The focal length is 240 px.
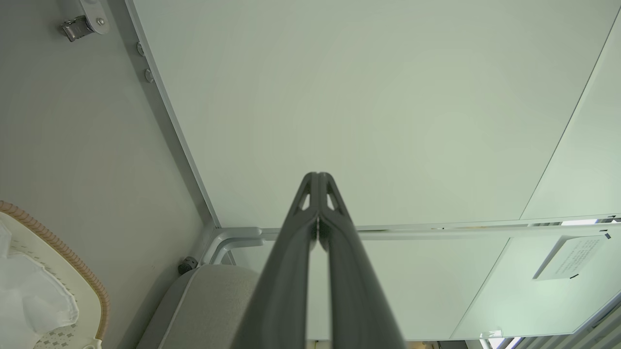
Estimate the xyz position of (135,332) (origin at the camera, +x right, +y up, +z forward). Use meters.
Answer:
(-0.458, -0.434, 0.589)

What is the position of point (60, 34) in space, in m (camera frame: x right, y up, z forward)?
(-0.494, 0.263, 0.430)

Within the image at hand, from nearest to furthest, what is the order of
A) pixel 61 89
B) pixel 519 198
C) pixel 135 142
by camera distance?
pixel 61 89
pixel 135 142
pixel 519 198

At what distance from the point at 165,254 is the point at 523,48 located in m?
1.106

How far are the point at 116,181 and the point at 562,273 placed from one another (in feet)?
5.413

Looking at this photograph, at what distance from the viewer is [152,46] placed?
1.875 feet

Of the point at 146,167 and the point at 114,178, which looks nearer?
the point at 114,178

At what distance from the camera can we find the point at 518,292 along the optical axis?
3.447 feet

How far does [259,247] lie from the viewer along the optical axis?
100.3cm

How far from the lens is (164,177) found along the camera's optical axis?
734mm

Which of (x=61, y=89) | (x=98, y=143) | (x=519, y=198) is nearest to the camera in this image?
(x=61, y=89)

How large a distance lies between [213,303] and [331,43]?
714mm

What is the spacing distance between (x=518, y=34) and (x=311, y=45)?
1.537ft

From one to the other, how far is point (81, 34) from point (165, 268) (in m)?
0.642

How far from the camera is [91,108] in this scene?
0.501 meters

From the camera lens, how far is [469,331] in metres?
1.289

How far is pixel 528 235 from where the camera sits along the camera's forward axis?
0.838 meters

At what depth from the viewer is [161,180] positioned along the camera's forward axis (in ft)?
2.364

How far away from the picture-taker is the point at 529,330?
1.220 meters

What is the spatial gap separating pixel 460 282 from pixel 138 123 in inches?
53.43

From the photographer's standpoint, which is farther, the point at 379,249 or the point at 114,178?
the point at 379,249

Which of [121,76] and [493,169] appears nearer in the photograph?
[121,76]

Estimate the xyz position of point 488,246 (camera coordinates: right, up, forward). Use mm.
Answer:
(682, -307, 887)
